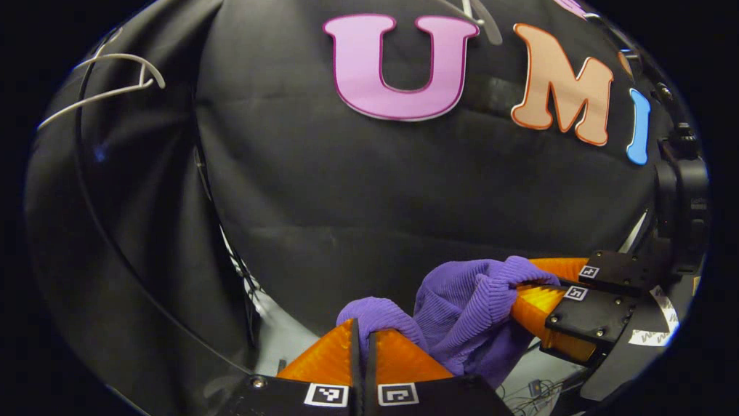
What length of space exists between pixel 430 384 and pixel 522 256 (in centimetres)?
65.6

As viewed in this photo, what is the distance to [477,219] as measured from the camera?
0.51 meters

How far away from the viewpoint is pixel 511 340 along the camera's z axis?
0.384 ft

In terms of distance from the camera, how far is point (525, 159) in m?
0.41

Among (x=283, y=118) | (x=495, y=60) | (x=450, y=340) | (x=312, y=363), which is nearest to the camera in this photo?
(x=312, y=363)

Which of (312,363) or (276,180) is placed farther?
(276,180)

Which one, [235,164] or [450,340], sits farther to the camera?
[235,164]

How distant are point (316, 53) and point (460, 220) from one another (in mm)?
524

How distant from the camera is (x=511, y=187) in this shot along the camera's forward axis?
1.501ft

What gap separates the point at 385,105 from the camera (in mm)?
421

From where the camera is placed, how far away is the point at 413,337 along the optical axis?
0.12m

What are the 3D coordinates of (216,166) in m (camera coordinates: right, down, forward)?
(-0.377, -0.122, 0.477)

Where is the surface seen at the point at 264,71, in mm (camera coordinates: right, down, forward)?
(-219, -334, 379)

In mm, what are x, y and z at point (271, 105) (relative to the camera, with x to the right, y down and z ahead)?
(-206, -249, 419)

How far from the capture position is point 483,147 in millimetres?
427

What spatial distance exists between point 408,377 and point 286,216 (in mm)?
507

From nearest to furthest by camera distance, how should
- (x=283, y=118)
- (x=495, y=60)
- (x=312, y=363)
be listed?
(x=312, y=363)
(x=495, y=60)
(x=283, y=118)

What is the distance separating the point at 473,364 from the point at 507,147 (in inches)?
17.88

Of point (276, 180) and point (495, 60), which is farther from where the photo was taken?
point (276, 180)

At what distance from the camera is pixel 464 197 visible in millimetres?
487

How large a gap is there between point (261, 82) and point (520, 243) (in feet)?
2.55

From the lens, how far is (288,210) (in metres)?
0.52

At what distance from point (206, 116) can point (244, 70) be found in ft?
0.52
